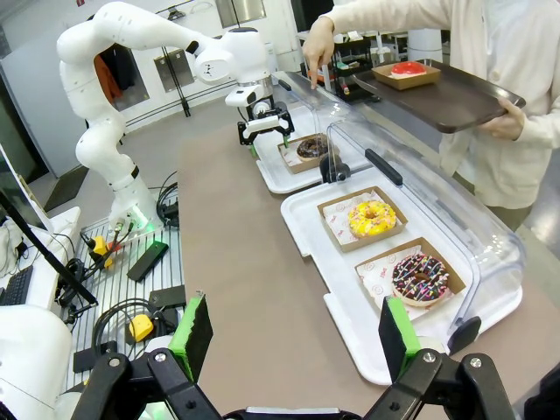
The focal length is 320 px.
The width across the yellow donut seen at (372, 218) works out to 92 mm.
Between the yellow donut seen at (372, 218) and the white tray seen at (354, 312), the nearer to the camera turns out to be the white tray.
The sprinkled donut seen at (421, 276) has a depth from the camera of 462 mm.
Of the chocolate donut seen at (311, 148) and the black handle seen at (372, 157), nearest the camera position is the black handle.
